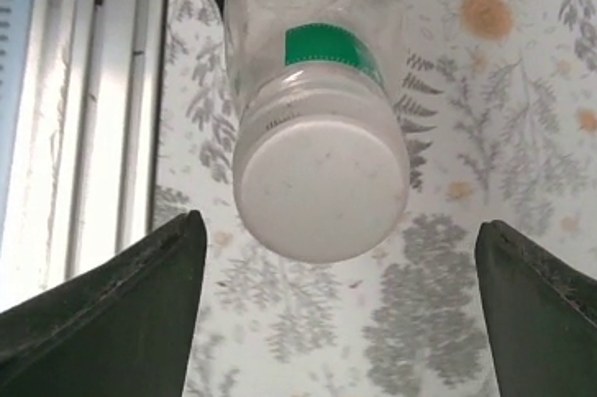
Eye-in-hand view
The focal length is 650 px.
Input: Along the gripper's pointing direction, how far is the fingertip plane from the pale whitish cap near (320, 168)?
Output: That'd be 5 millimetres.
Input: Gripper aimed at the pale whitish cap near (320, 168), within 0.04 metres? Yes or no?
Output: Yes.
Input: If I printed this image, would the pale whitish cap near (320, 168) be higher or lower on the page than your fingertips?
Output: The pale whitish cap near (320, 168) is higher in the image.
